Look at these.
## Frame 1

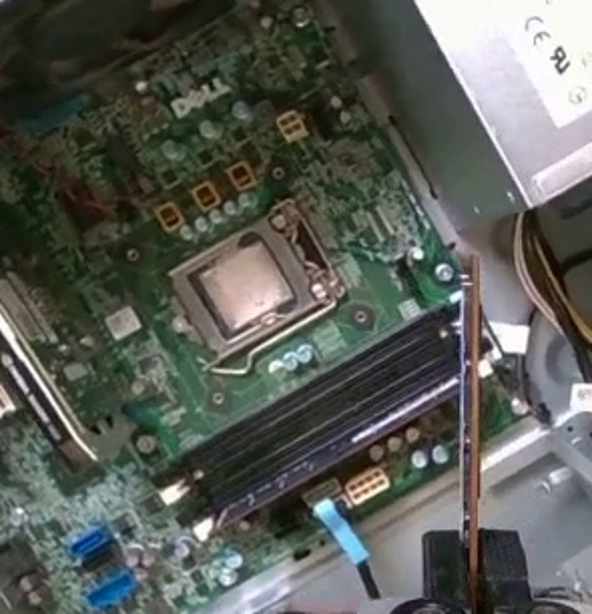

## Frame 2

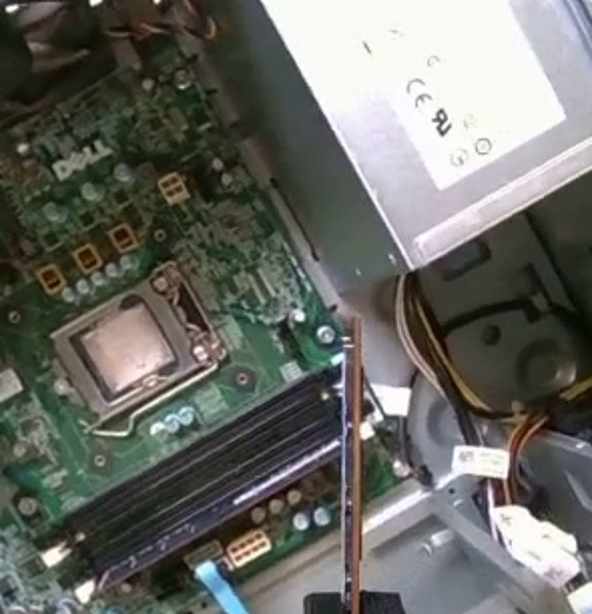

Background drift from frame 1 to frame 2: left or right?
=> Left
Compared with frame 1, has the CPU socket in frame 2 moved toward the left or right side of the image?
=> Left
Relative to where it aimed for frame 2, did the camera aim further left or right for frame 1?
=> Left
